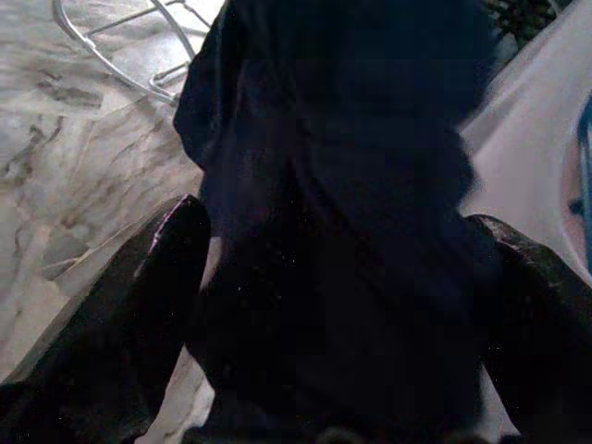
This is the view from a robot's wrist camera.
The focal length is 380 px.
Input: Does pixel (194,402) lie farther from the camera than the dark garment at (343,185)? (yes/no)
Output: Yes
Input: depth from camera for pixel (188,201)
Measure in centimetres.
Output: Around 9.6 cm
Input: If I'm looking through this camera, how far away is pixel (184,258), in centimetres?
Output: Around 8.7 cm
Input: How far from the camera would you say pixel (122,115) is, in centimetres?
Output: Around 102.1 cm
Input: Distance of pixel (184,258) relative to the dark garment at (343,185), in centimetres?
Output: Around 4.1 cm
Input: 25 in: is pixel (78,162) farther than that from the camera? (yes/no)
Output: Yes
